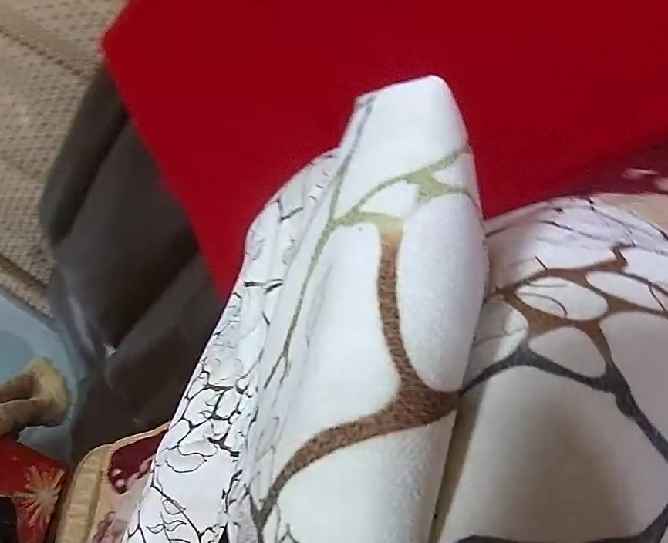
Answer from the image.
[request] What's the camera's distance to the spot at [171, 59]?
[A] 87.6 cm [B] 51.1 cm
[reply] B
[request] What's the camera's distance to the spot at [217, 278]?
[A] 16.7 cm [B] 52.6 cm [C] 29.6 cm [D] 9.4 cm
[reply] B
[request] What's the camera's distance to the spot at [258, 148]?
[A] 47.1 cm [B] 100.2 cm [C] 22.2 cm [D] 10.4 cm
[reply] A
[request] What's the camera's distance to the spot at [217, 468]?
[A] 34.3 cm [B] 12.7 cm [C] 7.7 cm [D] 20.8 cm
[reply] B
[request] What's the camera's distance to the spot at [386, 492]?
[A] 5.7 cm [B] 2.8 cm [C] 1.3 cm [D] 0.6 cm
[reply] A
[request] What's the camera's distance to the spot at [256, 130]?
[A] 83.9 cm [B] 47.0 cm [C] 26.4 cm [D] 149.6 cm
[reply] B
